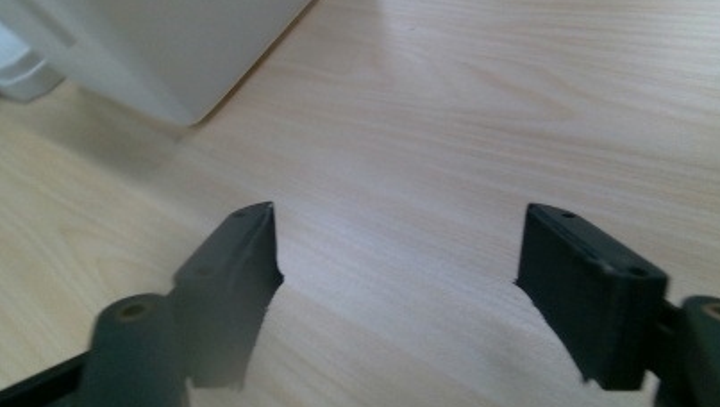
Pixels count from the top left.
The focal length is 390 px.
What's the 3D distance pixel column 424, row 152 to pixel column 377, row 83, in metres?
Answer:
0.059 m
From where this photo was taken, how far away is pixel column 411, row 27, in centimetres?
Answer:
24.1 cm
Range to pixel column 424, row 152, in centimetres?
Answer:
19.2 cm
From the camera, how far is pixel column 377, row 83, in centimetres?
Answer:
22.4 cm
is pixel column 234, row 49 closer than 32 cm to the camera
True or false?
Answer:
true
